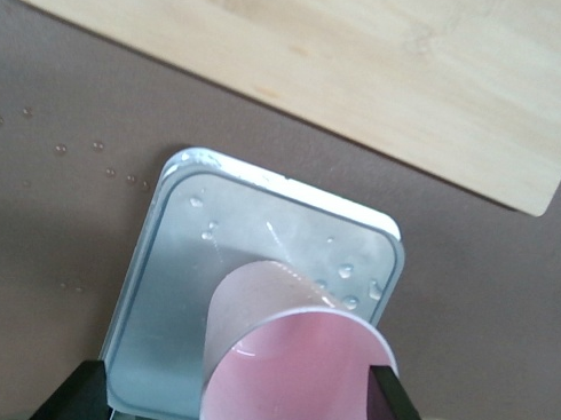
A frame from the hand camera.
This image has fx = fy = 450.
closer to camera: the scale at (171, 285) or point (79, 382)?
point (79, 382)
Does the cup at (291, 399) sit beyond the 30 cm mark from the camera? Answer yes or no.
no
In the actual world, the scale at (171, 285) is how far from the cup at (291, 399)? (Unit: cm)
approximately 8.3 cm
Tell me how far into the scene point (22, 398) sits, measured from the camera. (Unit: cm)
approximately 26.3 cm
